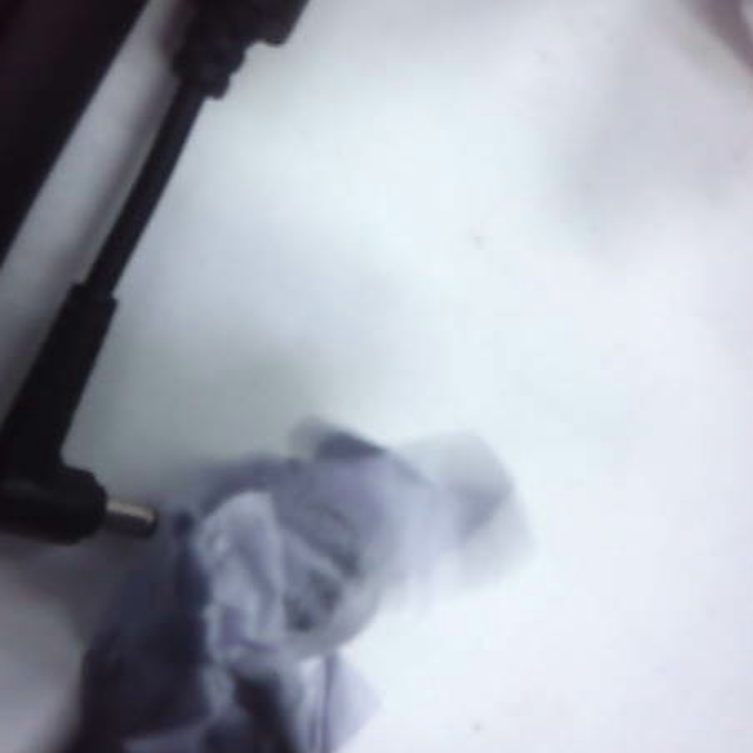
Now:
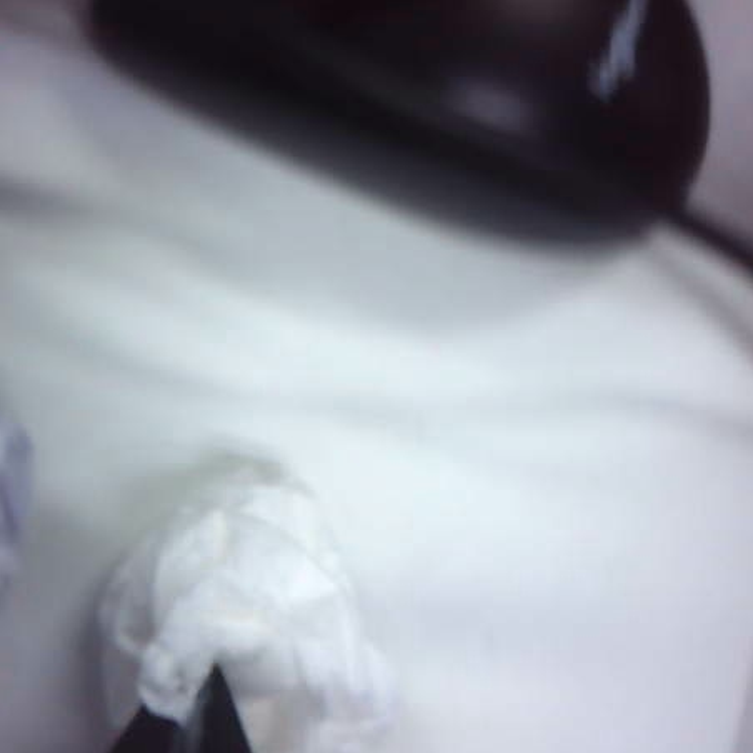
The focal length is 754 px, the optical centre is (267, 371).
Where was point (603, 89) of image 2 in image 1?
out of view
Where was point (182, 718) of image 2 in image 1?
on the gripper
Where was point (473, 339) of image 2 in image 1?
out of view
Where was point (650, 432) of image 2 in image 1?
out of view
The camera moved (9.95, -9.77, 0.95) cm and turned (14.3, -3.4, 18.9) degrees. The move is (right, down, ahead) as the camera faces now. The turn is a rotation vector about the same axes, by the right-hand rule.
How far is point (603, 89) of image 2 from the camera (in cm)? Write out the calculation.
Match in image 1: out of view, so can't triangulate
Depth by eye ≈ 10.8 cm
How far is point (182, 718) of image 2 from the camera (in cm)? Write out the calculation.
Match in image 1: it moves with the camera, so can't triangulate
Depth by eye ≈ 8.7 cm
